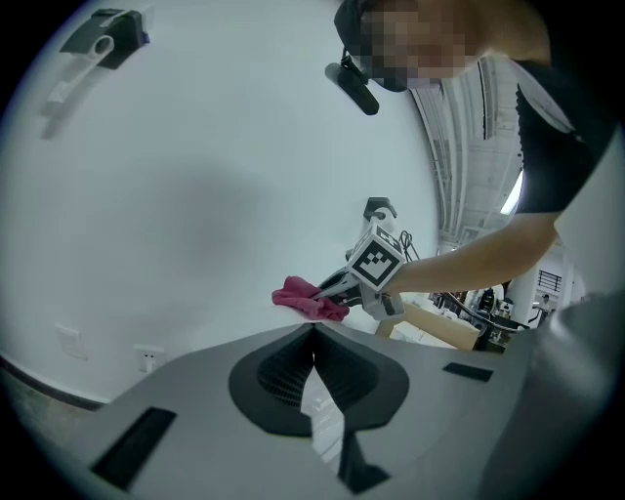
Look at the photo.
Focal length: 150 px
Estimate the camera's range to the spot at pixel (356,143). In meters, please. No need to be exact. ~0.54 m
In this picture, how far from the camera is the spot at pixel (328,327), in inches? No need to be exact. ~4 in
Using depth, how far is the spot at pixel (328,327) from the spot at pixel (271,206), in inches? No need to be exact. ~14 in
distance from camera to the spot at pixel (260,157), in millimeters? ~326 mm
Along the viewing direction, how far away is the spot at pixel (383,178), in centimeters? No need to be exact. ~72 cm
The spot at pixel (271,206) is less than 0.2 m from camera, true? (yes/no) no
